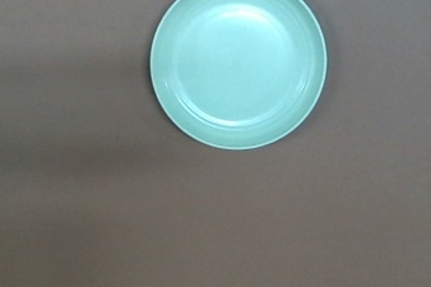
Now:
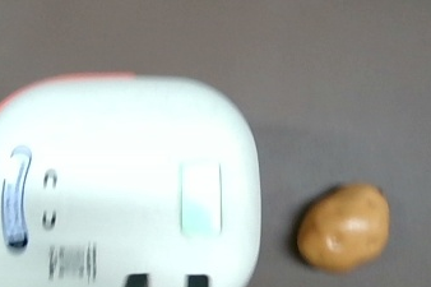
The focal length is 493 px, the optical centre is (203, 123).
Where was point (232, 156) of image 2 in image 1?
out of view
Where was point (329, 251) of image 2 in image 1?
out of view
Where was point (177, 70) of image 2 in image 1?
out of view
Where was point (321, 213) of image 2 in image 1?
out of view
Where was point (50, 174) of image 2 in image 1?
out of view
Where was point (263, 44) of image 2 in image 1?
out of view
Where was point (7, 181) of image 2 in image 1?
out of view
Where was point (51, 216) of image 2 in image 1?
out of view
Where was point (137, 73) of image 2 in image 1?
out of view
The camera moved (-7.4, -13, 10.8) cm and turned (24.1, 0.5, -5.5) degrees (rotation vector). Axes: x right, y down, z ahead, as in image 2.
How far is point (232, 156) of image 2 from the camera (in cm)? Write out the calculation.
In image 1: out of view, so can't triangulate
Depth by eye: about 32.4 cm
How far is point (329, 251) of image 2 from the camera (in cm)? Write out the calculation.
In image 1: out of view, so can't triangulate
Depth by eye: about 43.6 cm
